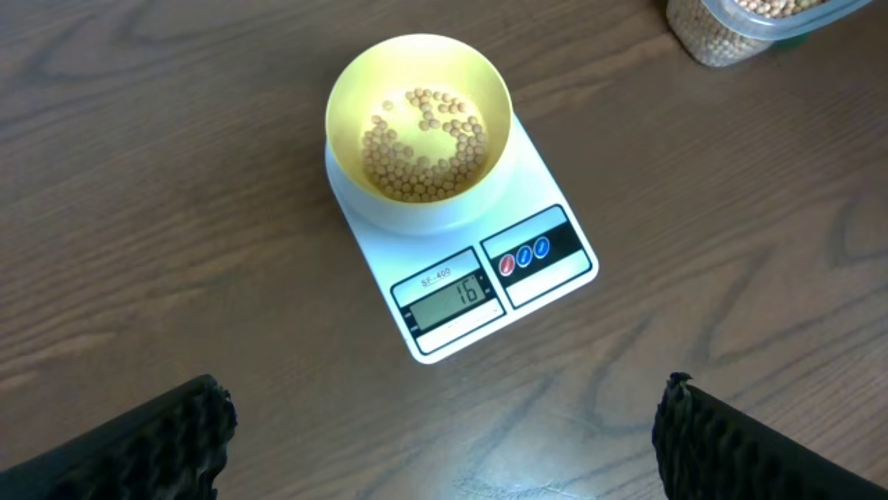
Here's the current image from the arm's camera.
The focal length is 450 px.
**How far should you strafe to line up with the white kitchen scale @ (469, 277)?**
16 millimeters right

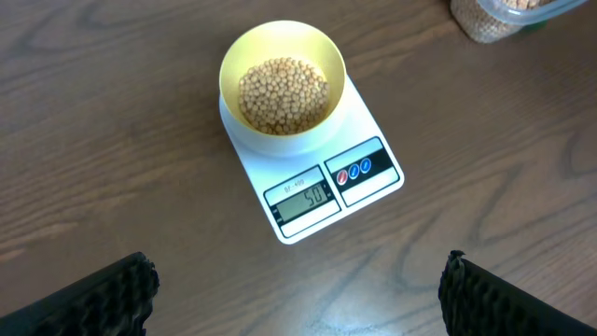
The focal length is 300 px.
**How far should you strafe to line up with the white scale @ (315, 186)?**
16 millimeters right

